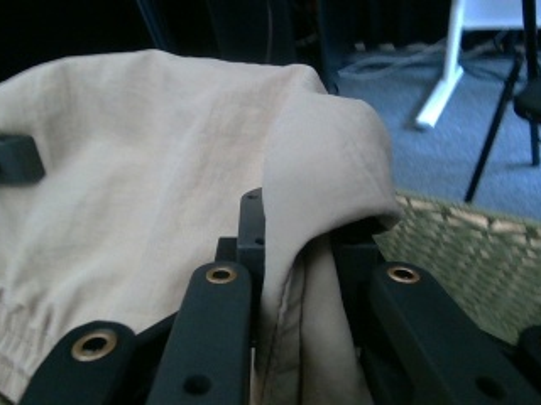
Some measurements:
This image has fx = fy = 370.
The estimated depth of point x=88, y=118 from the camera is 17 centimeters.
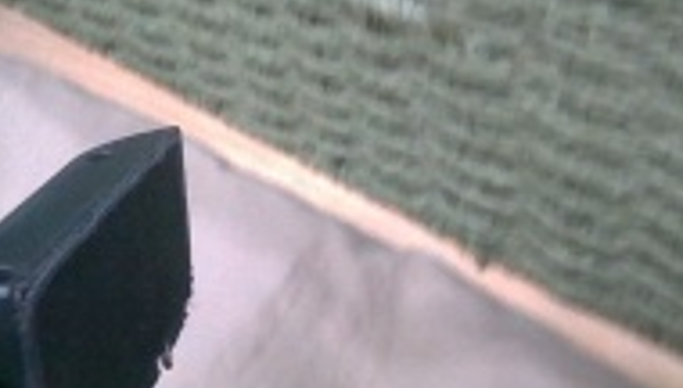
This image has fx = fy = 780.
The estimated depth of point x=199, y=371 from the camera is 20 centimeters.
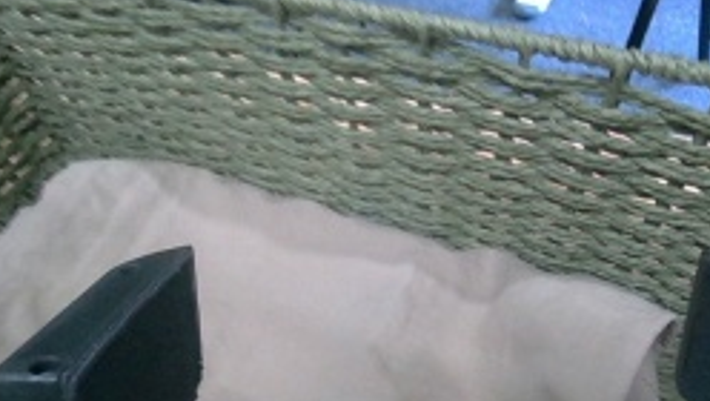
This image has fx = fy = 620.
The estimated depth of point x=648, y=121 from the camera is 17 centimeters.
